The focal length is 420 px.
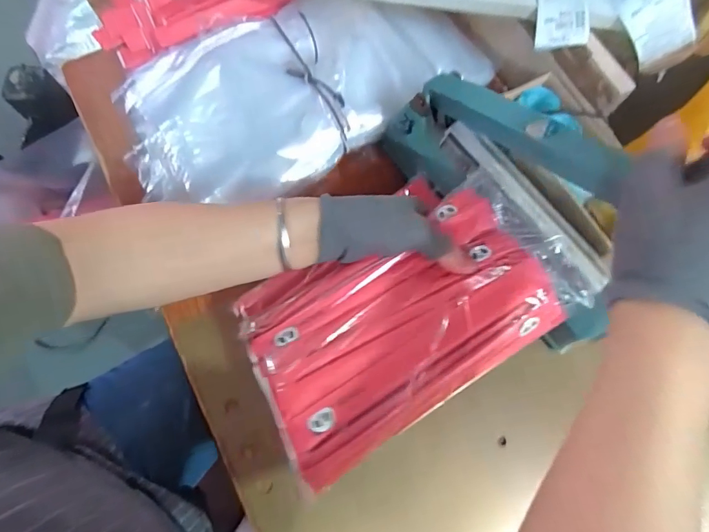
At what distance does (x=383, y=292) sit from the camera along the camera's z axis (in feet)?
1.132

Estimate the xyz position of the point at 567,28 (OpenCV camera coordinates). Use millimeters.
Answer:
(217, -242, 431)

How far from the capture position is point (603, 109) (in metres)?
0.450

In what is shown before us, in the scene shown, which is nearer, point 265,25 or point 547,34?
point 547,34

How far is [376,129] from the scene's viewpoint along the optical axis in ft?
1.582

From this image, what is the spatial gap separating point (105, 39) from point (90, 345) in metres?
0.685

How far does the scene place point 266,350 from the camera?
1.129ft

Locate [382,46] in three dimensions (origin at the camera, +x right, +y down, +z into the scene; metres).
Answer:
(0.032, -0.248, 0.477)

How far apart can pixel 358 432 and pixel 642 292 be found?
203 mm

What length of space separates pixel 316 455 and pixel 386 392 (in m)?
0.067

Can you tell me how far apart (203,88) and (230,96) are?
0.034m

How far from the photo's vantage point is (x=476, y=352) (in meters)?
0.322

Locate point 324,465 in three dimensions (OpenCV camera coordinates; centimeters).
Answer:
(-2.2, 14.4, 30.4)

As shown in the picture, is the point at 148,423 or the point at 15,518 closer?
the point at 15,518

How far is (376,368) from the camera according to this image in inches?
12.55

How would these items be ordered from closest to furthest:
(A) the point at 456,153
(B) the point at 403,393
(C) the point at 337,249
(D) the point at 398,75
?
(B) the point at 403,393
(C) the point at 337,249
(A) the point at 456,153
(D) the point at 398,75

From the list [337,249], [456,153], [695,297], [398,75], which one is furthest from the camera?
[398,75]

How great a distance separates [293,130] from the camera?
479 millimetres

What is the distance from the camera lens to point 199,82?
0.492m

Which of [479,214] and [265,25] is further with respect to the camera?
[265,25]

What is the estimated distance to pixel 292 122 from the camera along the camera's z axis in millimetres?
479

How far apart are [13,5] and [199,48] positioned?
4.019 ft

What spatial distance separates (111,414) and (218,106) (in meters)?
0.359
